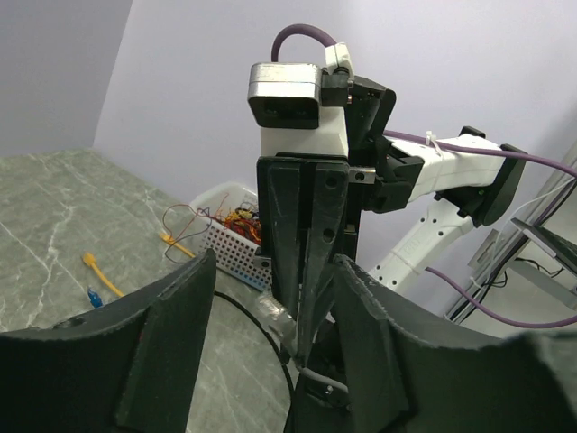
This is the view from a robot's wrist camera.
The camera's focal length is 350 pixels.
measured depth of the point at (201, 400) (millimeters)	445
distance from camera to the point at (271, 24) (millimeters)	770
closer one (the point at (370, 395), the point at (176, 32))	point at (370, 395)
depth to the point at (474, 205) (millimeters)	500
the point at (370, 395) to the point at (176, 32) straight line (millimeters)	911
the point at (143, 209) camera range (millimeters)	775
the point at (218, 198) camera distance (millimeters)	773
